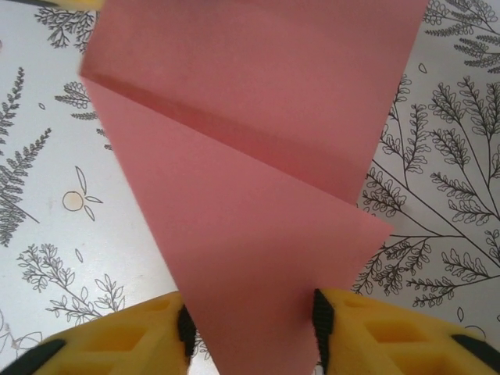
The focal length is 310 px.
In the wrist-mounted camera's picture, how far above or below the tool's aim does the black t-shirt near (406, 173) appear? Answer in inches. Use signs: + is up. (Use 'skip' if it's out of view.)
skip

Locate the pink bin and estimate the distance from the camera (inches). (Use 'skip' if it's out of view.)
skip

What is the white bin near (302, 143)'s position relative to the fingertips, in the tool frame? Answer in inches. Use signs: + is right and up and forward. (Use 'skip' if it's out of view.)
skip

how should u move the fingers to reach the folded paper near (250, 156) (side, height, depth)
Answer in inches. Positive means right and up and forward. (Use 'skip' if it's out of view.)
(-0.1, 1.5, 1.1)

